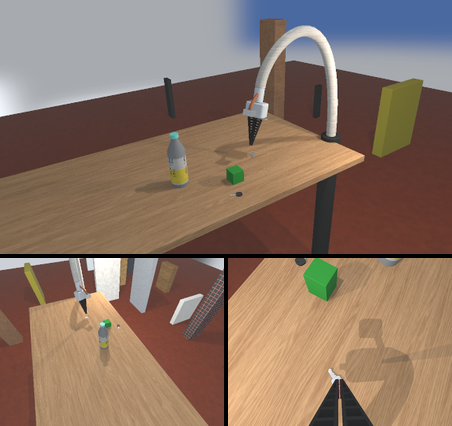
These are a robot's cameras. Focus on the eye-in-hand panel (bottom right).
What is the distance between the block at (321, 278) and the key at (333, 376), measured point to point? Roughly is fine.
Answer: 0.19 m.
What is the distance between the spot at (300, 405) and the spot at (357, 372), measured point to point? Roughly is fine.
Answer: 0.13 m.
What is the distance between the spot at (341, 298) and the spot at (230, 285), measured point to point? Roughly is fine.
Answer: 1.56 m.
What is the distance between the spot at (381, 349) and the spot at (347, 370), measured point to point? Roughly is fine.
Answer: 0.09 m.
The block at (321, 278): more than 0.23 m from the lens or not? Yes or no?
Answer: No.
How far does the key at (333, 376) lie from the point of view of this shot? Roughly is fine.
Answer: 0.19 m.
